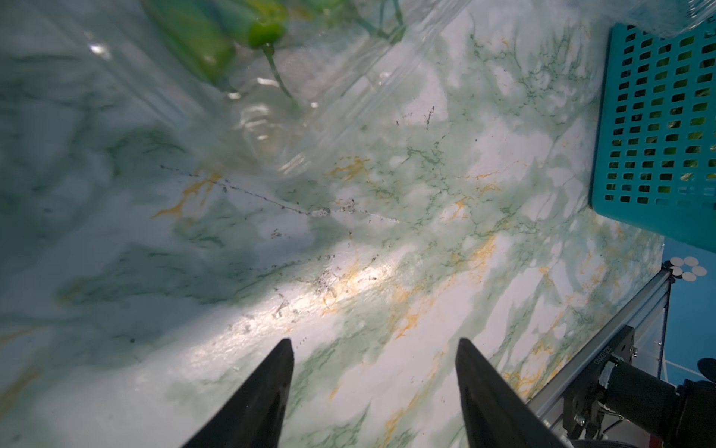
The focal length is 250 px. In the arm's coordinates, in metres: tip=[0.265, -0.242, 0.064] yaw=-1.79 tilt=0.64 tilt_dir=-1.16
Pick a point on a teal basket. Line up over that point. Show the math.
Teal basket: pixel (655, 164)
Spot straight below the gripper: (320, 297)
Offset right in the picture ≈ 0.304 m
Offset up in the picture ≈ 0.073 m
Picture right, in the arm's axes = (cos(yaw), sin(yaw)) = (cos(-1.79), sin(-1.79)) = (-0.217, -0.976)
Picture up, in the arm's axes = (-sin(yaw), cos(yaw)) = (0.976, -0.217)
Move = offset right × picture right + offset up × picture up = 0.304 × (-0.217, -0.976) + 0.073 × (0.976, -0.217) = (0.005, -0.313) m
New position = tip + move = (0.265, -0.242) + (0.005, -0.313) = (0.270, -0.555) m
Distance to move = √(0.005² + (-0.313)²) = 0.313 m
Lined up before moving (within 0.02 m)? 0.313 ≥ 0.02, so no
